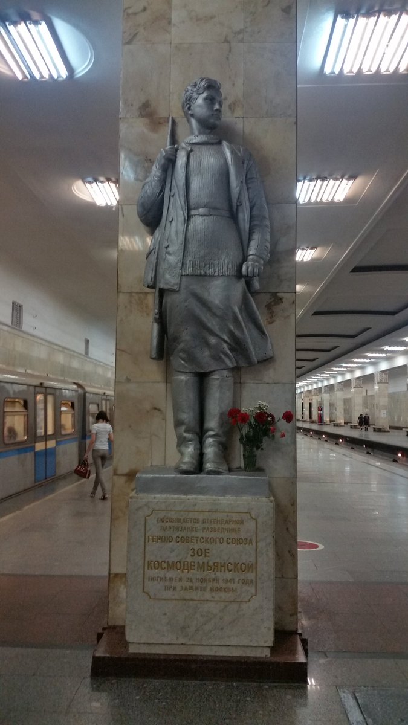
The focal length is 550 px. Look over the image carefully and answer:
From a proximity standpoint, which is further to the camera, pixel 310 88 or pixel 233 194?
pixel 310 88

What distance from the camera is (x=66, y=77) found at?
20.1ft

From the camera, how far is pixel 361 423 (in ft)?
140

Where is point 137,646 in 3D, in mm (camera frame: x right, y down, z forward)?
(-394, 1687, 3244)

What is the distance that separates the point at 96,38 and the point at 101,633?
543 cm

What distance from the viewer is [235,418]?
354 centimetres

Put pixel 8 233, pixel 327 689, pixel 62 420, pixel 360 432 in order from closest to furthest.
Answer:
pixel 327 689, pixel 8 233, pixel 62 420, pixel 360 432

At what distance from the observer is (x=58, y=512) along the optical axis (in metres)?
8.98

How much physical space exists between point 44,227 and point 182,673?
9.57 m

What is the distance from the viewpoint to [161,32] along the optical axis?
409 cm

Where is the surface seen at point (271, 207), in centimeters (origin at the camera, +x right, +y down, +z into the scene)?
(50, -114, 402)

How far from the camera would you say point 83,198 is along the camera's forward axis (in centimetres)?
948

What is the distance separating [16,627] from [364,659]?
2419mm

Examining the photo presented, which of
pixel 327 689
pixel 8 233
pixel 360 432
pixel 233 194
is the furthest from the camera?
pixel 360 432

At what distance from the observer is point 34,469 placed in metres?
11.9

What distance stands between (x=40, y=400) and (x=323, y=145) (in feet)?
26.2

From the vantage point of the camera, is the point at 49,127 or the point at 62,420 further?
the point at 62,420

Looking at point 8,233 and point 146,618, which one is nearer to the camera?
point 146,618

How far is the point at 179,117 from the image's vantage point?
13.3 ft

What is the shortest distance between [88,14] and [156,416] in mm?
3977

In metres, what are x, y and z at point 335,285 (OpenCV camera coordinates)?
(3.79, -2.22, 15.73)

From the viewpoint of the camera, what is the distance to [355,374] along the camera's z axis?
4700 centimetres

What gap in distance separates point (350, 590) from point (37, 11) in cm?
608
